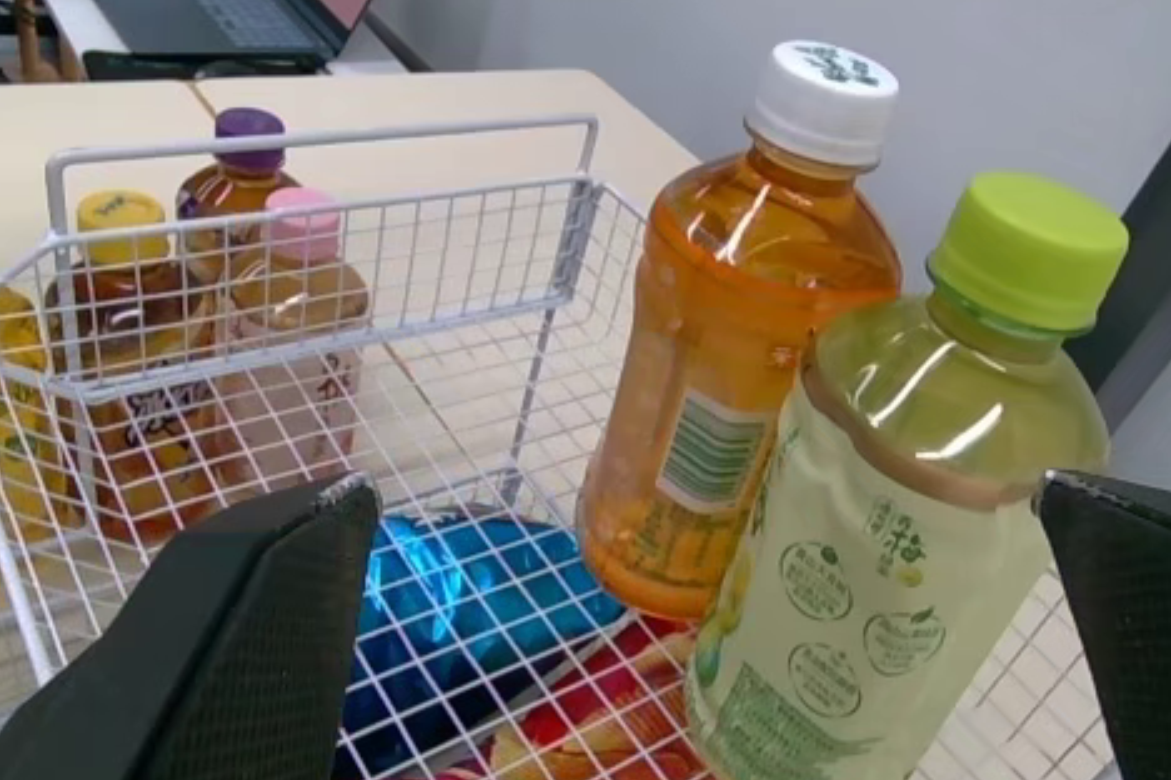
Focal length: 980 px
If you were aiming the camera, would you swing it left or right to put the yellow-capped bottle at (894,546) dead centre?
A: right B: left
A
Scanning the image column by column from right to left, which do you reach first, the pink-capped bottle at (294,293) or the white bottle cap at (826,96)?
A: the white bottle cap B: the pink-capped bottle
A
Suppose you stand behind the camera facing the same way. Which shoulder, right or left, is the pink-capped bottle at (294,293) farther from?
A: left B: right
B
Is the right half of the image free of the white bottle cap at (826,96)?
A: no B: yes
A
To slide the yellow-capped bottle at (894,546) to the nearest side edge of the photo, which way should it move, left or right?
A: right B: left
A
